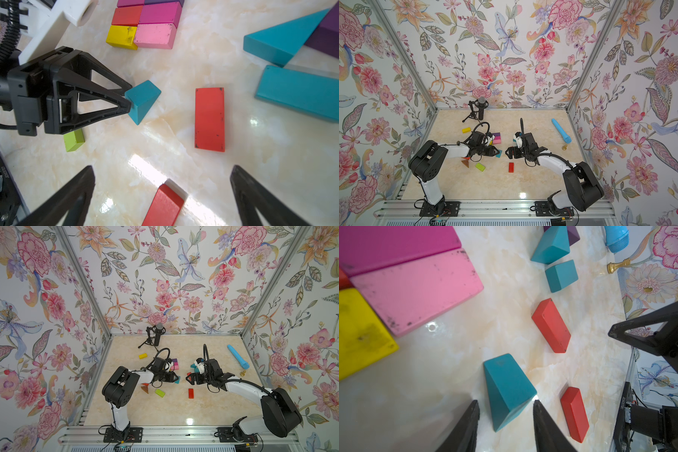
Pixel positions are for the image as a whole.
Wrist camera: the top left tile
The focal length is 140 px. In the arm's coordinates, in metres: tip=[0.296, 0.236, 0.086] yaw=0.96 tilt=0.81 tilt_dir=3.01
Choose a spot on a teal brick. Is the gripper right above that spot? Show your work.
Teal brick: pixel (306, 94)
Going straight down, the gripper lands at: (191, 157)
Error right in the picture ≈ 0.104 m
Error up in the picture ≈ 0.056 m
Picture right, in the arm's axes = (cos(yaw), sin(yaw)) = (cos(0.96), sin(0.96)) = (0.574, 0.819)
Picture up, in the arm's axes = (-sin(yaw), cos(yaw)) = (-0.819, 0.574)
Move = error right · picture right + error up · picture up = 0.104 · (0.574, 0.819) + 0.056 · (-0.819, 0.574) = (0.014, 0.117) m
Target = tip + move = (0.296, 0.236) + (0.014, 0.117) = (0.310, 0.353) m
Distance to move = √(0.014² + 0.117²) = 0.118 m
Lined up (within 0.02 m)? 0.118 ≥ 0.02, so no
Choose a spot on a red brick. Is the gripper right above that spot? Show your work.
Red brick: pixel (209, 119)
Going straight down, the gripper lands at: (191, 157)
Error right in the picture ≈ 0.025 m
Error up in the picture ≈ 0.039 m
Picture right, in the arm's axes = (cos(yaw), sin(yaw)) = (cos(0.96), sin(0.96)) = (0.574, 0.819)
Picture up, in the arm's axes = (-sin(yaw), cos(yaw)) = (-0.819, 0.574)
Move = error right · picture right + error up · picture up = 0.025 · (0.574, 0.819) + 0.039 · (-0.819, 0.574) = (-0.018, 0.043) m
Target = tip + move = (0.296, 0.236) + (-0.018, 0.043) = (0.278, 0.279) m
Distance to move = √((-0.018)² + 0.043²) = 0.047 m
Lined up (within 0.02 m)? 0.047 ≥ 0.02, so no
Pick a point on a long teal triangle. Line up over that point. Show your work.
Long teal triangle: pixel (280, 38)
Going straight down, the gripper lands at: (191, 157)
Error right in the picture ≈ 0.089 m
Error up in the picture ≈ 0.099 m
Picture right, in the arm's axes = (cos(yaw), sin(yaw)) = (cos(0.96), sin(0.96)) = (0.574, 0.819)
Picture up, in the arm's axes = (-sin(yaw), cos(yaw)) = (-0.819, 0.574)
Move = error right · picture right + error up · picture up = 0.089 · (0.574, 0.819) + 0.099 · (-0.819, 0.574) = (-0.030, 0.130) m
Target = tip + move = (0.296, 0.236) + (-0.030, 0.130) = (0.266, 0.366) m
Distance to move = √((-0.030)² + 0.130²) = 0.133 m
Lined up already (within 0.02 m)? 0.133 ≥ 0.02, so no
